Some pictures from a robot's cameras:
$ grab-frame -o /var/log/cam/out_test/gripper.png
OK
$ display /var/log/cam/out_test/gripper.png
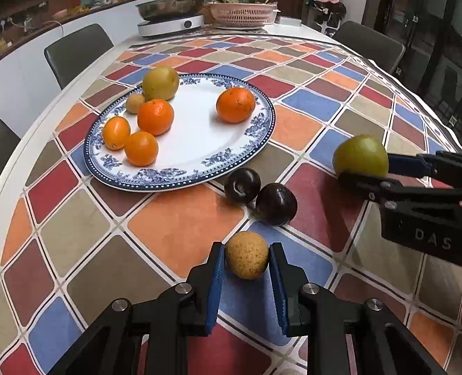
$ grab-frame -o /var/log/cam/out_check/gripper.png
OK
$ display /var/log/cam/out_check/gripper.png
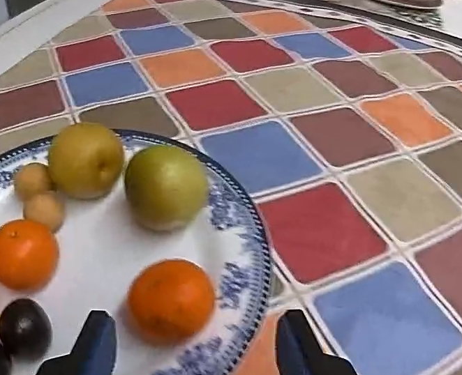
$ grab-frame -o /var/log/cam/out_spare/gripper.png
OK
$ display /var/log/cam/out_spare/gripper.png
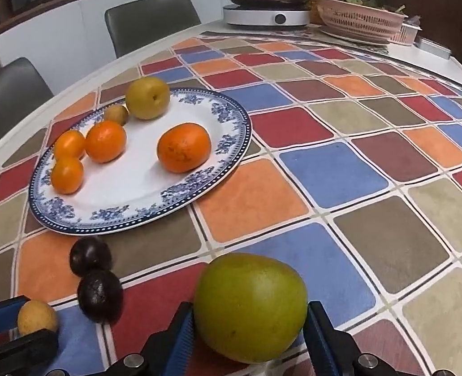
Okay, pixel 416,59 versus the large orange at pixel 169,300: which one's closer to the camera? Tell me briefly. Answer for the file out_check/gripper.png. the large orange at pixel 169,300
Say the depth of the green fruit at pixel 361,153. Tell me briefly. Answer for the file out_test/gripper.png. Roughly 14.0 cm.
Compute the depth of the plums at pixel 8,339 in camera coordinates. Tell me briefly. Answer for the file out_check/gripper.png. It's roughly 17.3 cm from the lens.
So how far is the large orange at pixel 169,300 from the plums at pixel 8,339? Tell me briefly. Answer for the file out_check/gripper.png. Roughly 8.0 cm in a straight line.
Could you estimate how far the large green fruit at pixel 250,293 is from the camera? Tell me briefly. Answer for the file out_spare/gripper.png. Around 9.3 cm.
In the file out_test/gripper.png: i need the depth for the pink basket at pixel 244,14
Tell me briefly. Estimated at 53.0 cm.
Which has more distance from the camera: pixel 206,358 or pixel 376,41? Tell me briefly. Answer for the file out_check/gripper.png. Pixel 376,41 is farther.
